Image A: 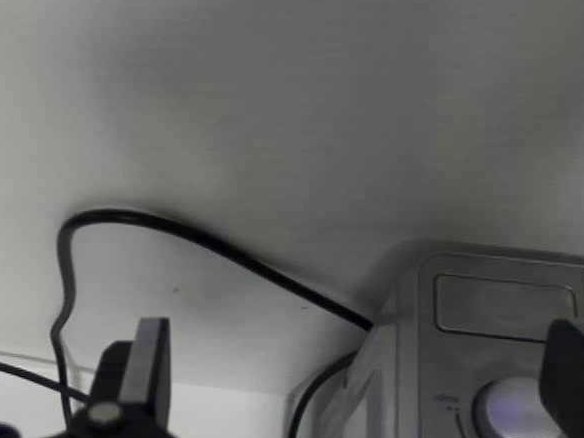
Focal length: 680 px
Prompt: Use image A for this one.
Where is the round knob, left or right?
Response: Right.

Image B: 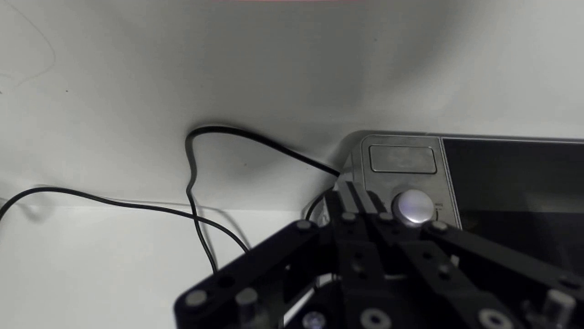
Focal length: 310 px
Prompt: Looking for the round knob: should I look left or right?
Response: Right.

